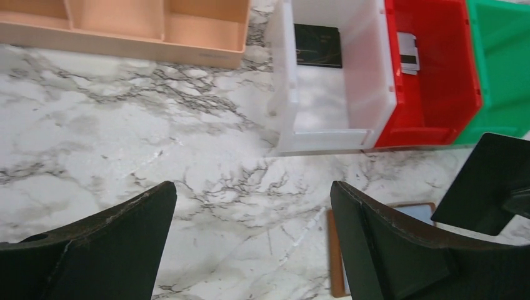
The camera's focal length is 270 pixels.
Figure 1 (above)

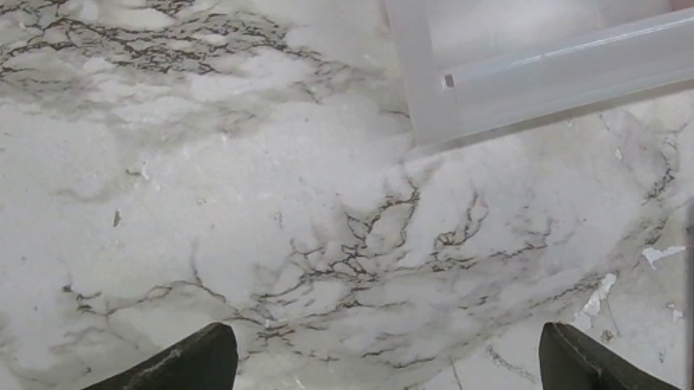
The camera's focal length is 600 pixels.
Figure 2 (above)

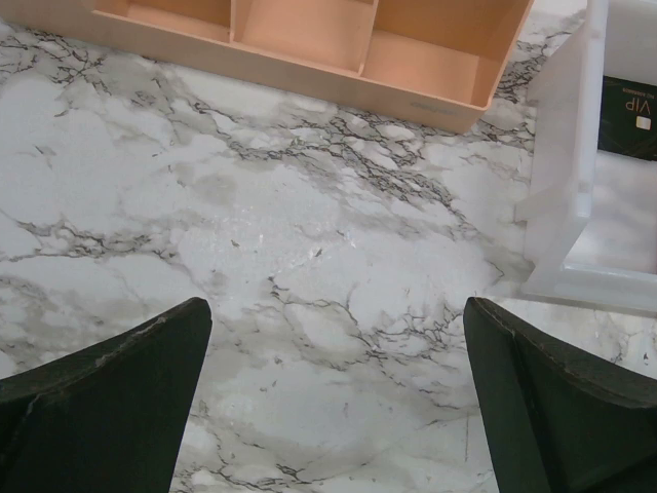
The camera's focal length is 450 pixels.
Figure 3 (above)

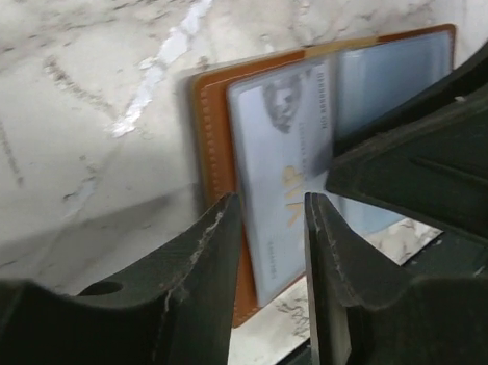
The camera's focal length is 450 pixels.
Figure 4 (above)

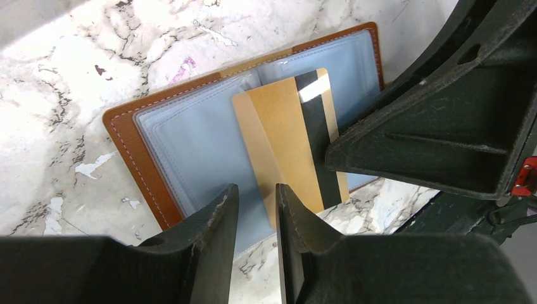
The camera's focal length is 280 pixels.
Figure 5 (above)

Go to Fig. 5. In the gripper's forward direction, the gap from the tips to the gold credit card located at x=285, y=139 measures 2.3 cm.
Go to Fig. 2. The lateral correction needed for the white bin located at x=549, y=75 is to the right.
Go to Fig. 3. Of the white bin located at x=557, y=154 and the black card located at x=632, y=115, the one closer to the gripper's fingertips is the white bin.
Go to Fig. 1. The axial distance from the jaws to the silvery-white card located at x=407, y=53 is 27.7 cm.
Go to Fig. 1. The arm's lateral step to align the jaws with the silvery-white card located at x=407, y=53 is 21.2 cm right.
